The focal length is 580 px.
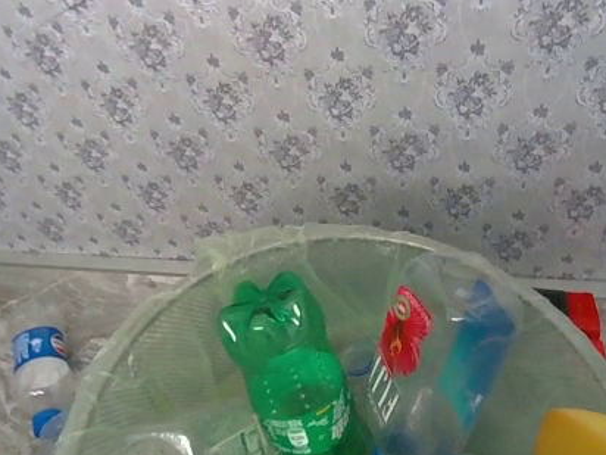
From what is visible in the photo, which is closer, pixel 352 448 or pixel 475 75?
pixel 352 448

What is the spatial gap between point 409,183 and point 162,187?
28.1 cm

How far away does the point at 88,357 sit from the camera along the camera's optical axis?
2.125ft

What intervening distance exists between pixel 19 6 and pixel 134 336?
0.38 m

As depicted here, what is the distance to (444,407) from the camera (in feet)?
0.99

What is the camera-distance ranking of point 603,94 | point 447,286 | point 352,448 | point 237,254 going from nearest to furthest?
1. point 447,286
2. point 237,254
3. point 352,448
4. point 603,94

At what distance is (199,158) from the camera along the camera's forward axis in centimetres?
62.4

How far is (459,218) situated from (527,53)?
0.647 ft

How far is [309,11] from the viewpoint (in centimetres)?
48.5

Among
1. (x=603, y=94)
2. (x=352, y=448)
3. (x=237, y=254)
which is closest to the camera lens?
(x=237, y=254)

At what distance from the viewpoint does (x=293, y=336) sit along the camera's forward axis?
324 millimetres

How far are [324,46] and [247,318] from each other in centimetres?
28.2

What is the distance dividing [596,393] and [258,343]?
0.545 feet

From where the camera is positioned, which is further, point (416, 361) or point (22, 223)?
point (22, 223)

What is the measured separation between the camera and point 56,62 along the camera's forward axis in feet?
1.82

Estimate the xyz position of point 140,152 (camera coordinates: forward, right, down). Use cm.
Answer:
(62.8, -18.2, -8.4)

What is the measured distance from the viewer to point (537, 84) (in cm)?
50.8

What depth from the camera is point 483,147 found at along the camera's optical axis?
56.2 centimetres

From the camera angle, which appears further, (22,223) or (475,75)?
(22,223)

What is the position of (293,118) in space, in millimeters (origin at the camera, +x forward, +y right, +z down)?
(567, -10, -107)

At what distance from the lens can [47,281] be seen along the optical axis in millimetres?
737

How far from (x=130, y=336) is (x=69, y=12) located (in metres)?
0.35

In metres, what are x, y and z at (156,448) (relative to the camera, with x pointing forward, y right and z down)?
(0.281, -0.073, 0.110)
